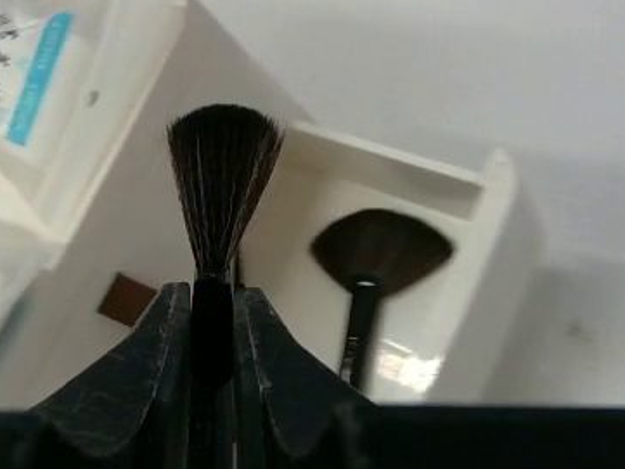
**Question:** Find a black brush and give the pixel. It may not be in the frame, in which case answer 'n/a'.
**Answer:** (222,165)

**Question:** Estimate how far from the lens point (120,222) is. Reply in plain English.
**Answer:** It's roughly 11.1 inches from the lens.

